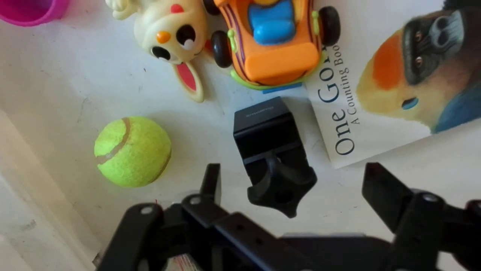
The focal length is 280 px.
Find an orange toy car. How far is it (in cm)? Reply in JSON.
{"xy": [283, 60], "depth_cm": 17.5}
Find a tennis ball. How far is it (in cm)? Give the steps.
Position in the image: (133, 150)
Opposite edges: (110, 180), (153, 120)
Size in pixels = √((153 - 110)² + (180 - 120)²) = 74 px
Physical size ≈ 5.9 cm
Distance = focal length · physical size / size in pixels = 280 · 5.9 / 74 = 22.3 cm
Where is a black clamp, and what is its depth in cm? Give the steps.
Position in the image: (269, 124)
Opposite edges: (245, 171), (304, 150)
Size in pixels = √((304 - 245)² + (171 - 150)²) = 63 px
Physical size ≈ 4.6 cm
Distance = focal length · physical size / size in pixels = 280 · 4.6 / 63 = 20.4 cm
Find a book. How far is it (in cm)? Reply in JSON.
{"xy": [375, 124], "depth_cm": 25.5}
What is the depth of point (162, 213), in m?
0.11
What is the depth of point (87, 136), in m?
0.27
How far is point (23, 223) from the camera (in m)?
0.22
